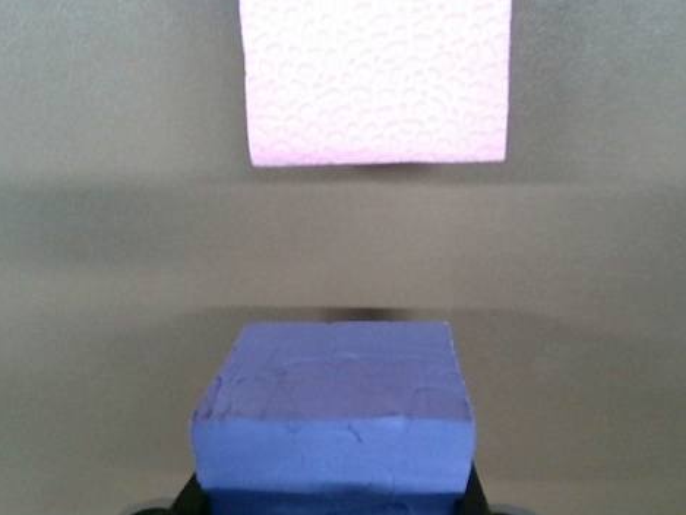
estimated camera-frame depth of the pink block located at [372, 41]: 127 mm.
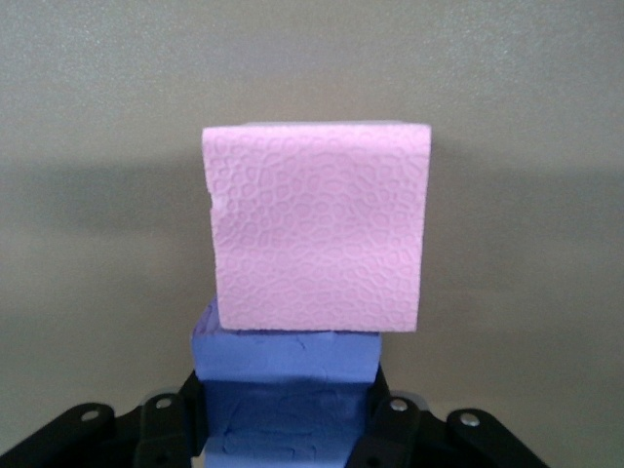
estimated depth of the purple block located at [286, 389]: 119 mm.
